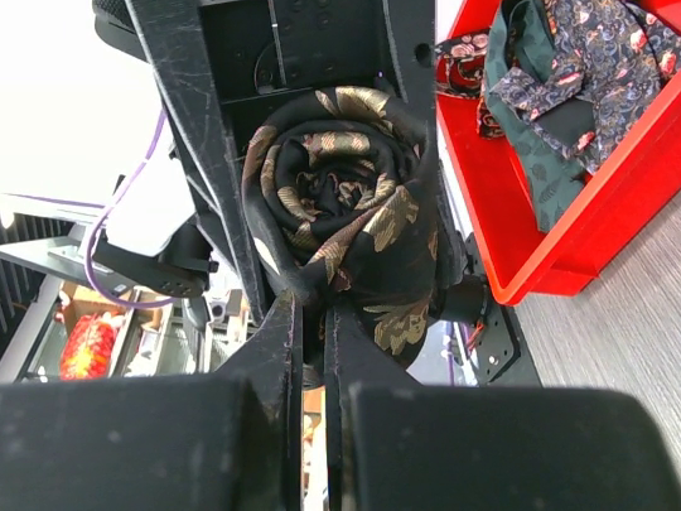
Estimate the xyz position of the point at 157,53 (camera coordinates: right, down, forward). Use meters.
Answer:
(-0.061, -0.067, 0.161)

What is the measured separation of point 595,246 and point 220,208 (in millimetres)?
353

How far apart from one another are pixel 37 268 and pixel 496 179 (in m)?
0.722

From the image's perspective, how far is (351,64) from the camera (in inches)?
7.11

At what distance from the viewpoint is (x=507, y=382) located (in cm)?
55.1

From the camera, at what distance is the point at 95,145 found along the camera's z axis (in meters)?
0.819

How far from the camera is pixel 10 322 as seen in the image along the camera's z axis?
383.9 centimetres

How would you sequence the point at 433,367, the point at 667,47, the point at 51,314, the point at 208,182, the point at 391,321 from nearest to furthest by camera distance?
the point at 391,321, the point at 208,182, the point at 667,47, the point at 433,367, the point at 51,314

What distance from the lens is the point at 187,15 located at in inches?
6.32

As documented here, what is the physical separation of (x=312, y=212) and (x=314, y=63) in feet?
0.238

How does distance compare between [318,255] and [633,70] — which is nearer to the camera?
[318,255]

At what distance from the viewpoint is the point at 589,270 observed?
17.12 inches

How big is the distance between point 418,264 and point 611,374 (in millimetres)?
354

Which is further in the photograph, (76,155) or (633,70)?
(76,155)

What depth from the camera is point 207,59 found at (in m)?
0.165

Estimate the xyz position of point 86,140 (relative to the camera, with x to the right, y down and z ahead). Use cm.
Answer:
(-42.9, -19.4, 81.3)

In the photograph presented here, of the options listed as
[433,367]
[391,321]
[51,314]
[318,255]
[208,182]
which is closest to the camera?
[318,255]

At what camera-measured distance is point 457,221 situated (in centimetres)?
71.7

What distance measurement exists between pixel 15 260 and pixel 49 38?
0.361m

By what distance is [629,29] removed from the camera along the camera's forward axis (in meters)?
0.430

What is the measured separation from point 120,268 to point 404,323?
0.401 metres

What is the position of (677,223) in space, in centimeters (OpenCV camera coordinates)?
(25.5, -2.4, 37.4)
